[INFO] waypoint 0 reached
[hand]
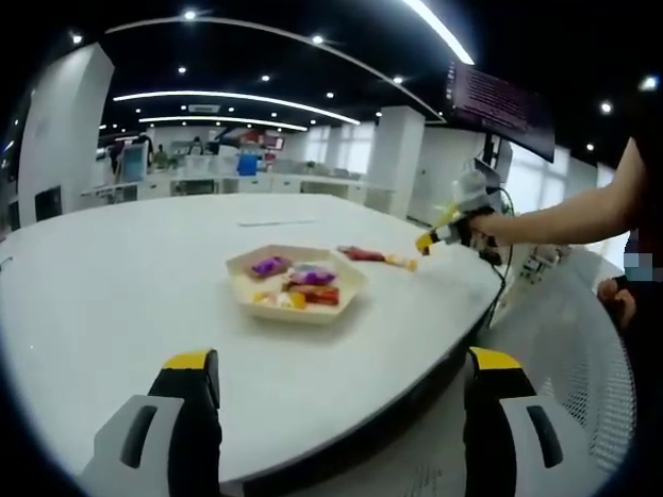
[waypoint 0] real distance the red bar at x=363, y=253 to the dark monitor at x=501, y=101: 0.9 m
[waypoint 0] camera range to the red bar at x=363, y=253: 0.5 m
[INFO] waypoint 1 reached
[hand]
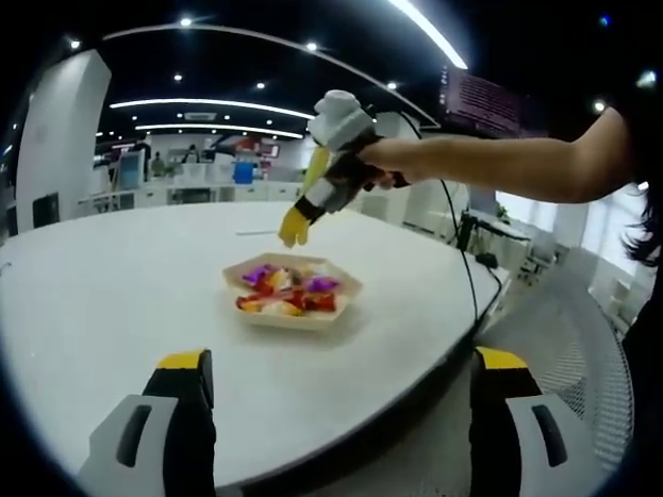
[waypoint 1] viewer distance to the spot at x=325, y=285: 0.3 m
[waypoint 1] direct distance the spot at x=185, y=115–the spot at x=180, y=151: 1.0 m
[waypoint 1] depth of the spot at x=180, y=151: 4.8 m
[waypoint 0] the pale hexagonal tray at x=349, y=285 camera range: 0.4 m
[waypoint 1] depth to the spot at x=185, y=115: 4.3 m
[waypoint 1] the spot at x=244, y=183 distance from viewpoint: 2.4 m
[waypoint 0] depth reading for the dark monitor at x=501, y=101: 0.6 m
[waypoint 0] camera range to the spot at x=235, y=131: 5.2 m
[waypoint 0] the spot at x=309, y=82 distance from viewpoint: 3.6 m
